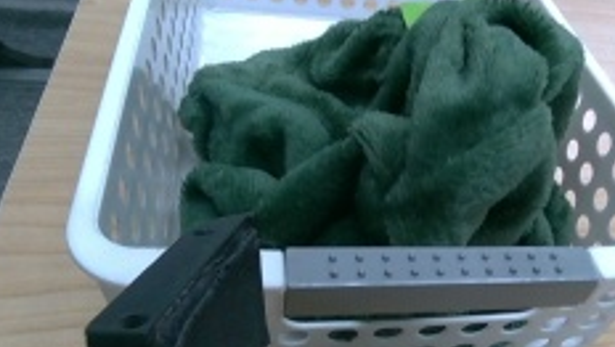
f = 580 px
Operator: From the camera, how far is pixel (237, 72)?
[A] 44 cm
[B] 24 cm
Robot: B
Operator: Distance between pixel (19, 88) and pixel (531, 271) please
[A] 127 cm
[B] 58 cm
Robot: A
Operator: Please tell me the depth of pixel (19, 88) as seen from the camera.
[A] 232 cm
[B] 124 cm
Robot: B
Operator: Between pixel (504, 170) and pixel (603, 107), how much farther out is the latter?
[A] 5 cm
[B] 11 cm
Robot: A
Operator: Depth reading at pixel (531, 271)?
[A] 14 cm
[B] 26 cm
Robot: A
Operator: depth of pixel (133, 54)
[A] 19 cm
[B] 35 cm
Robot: A
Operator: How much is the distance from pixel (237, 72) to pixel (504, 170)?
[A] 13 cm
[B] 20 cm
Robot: A
